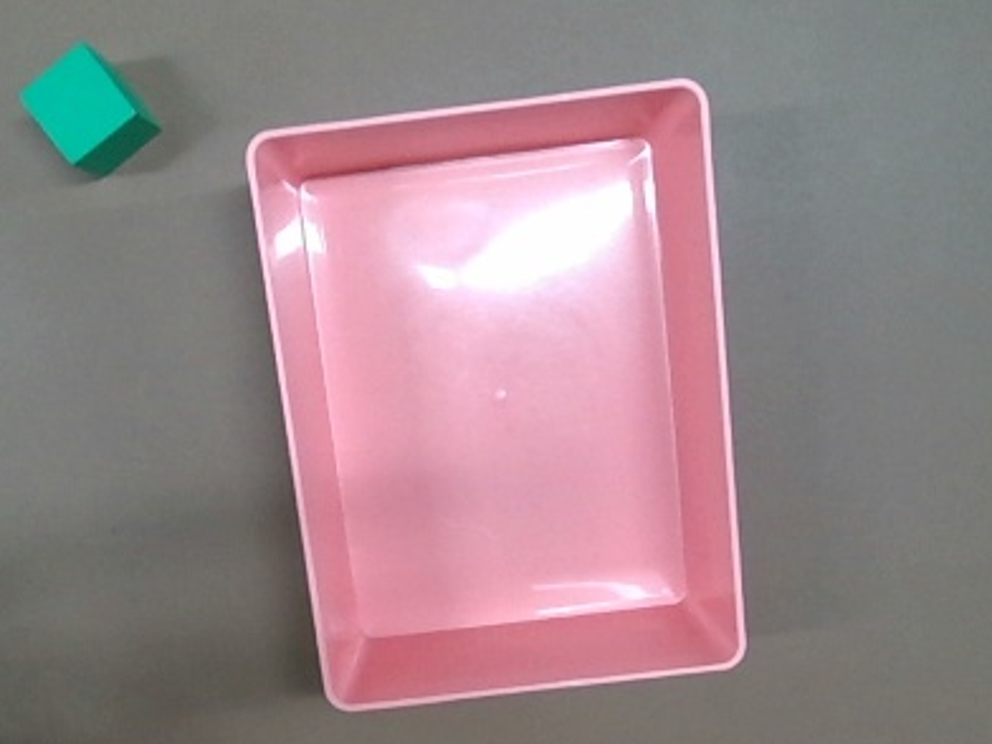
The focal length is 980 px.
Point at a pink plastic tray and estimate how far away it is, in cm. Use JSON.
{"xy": [489, 274], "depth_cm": 61.0}
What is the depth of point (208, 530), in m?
0.65
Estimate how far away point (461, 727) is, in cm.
67.1
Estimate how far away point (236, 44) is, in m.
0.59
